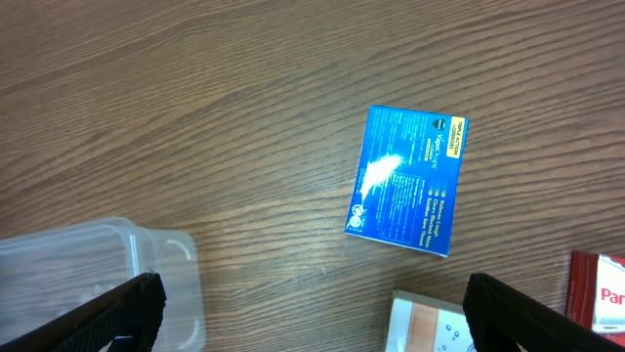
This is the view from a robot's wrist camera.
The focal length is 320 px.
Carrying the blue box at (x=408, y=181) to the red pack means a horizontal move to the right in the frame.
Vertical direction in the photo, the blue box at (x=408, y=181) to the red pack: down.
